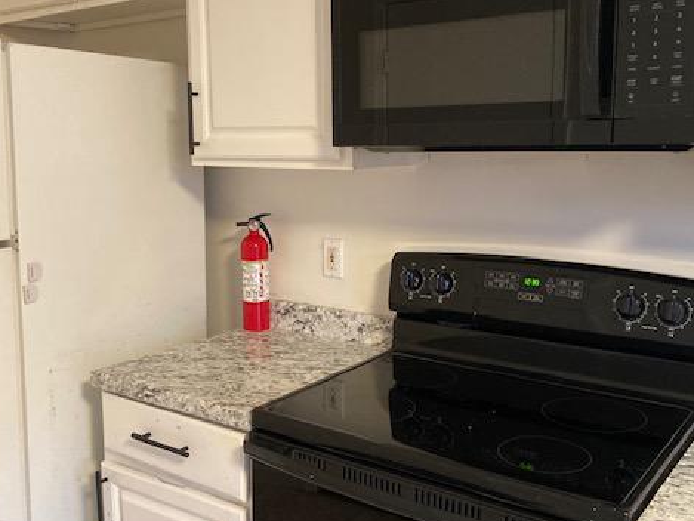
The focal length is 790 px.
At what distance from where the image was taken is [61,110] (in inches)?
75.9

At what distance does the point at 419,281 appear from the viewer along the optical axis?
1953 mm

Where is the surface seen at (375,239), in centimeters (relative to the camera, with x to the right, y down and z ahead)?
(7, -6, 212)

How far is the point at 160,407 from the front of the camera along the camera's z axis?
175 cm

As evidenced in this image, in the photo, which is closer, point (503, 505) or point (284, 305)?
point (503, 505)

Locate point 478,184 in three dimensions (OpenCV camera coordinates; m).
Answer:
(0.32, -0.19, 1.93)

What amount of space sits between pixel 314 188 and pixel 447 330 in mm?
588

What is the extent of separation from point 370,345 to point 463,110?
2.63ft

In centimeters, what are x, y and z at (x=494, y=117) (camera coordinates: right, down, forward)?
(28, -27, 149)

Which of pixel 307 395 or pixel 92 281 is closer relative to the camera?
pixel 307 395

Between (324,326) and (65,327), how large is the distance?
686mm

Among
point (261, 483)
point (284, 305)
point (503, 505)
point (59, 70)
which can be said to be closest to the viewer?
point (503, 505)

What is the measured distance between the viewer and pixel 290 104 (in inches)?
71.8

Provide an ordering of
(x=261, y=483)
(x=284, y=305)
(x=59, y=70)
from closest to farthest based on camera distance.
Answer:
(x=261, y=483) → (x=59, y=70) → (x=284, y=305)

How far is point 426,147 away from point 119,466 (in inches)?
41.1

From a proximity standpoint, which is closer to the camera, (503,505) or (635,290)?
(503,505)

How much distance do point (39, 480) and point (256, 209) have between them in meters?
0.96

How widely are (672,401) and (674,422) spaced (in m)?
0.11

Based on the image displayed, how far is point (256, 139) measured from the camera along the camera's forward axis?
1901 mm

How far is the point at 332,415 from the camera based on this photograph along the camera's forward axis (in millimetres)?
1570

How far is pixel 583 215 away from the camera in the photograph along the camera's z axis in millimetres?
1787

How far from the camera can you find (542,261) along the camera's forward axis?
1.81 m

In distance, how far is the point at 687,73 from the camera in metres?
1.30
